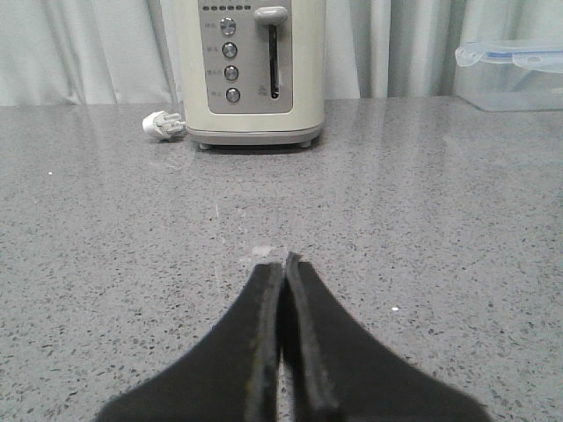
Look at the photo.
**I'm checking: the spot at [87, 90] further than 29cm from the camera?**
Yes.

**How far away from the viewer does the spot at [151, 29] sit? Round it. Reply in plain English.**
Its depth is about 64cm.

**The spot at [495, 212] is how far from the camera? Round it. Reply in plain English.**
It's about 32cm away.

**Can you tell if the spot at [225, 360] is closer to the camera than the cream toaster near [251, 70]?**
Yes.

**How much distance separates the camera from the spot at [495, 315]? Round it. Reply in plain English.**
Roughly 22cm from the viewpoint.

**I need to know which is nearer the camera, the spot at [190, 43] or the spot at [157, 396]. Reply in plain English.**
Closer: the spot at [157, 396]

